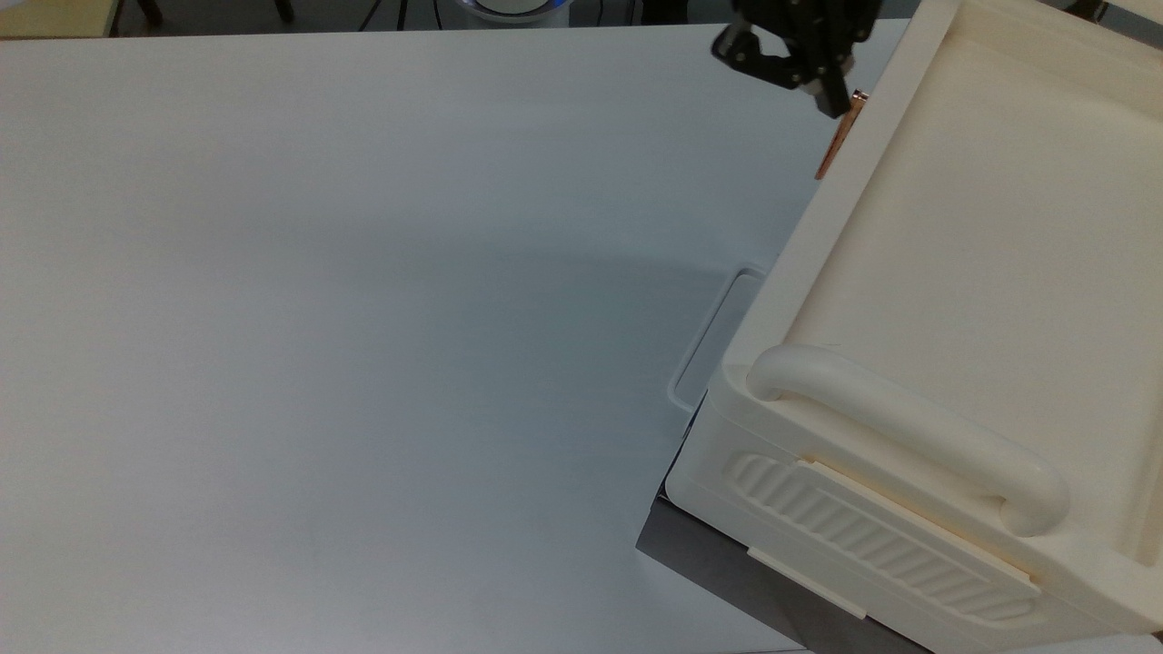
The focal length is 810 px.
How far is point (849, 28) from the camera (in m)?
0.530
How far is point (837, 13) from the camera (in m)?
0.506
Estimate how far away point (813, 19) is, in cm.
51.0
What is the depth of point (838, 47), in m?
0.527
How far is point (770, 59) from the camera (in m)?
0.515
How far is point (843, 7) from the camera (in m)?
0.506
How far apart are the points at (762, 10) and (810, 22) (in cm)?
3.4
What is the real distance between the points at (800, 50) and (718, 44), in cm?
5.4
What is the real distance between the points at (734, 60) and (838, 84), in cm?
8.6
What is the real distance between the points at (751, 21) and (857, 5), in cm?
9.0
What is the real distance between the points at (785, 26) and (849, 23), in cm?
5.7
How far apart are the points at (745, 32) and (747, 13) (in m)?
0.014
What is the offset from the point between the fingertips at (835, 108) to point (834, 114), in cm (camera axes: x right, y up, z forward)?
-0.4, -0.7, -1.0
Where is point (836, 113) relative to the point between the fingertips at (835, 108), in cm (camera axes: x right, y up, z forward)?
-0.3, -0.7, -1.1
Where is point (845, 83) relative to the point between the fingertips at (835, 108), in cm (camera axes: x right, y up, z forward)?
-0.1, 1.1, -2.3
